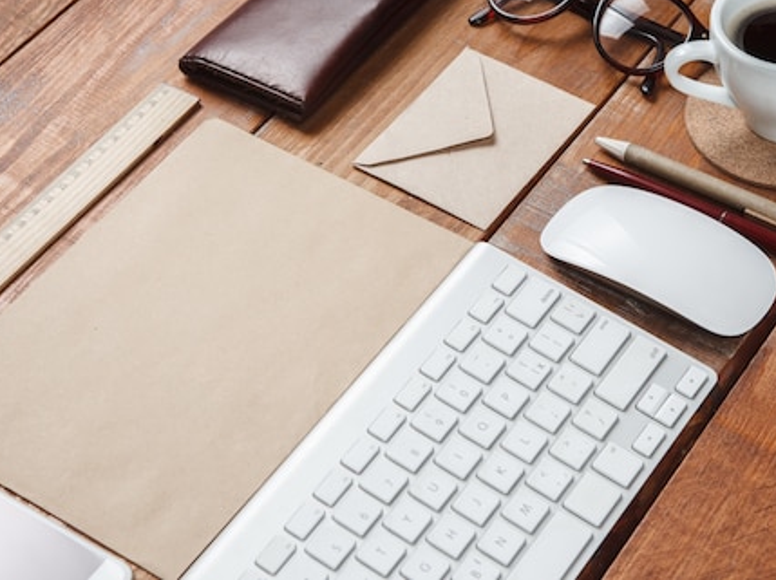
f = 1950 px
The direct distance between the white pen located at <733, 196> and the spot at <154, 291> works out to 28 cm.
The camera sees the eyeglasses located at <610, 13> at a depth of 100 cm.
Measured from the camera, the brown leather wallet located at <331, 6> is 100 cm away.
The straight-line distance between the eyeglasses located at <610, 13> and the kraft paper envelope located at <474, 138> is 10 cm.
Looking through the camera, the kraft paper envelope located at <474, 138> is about 96 cm away.
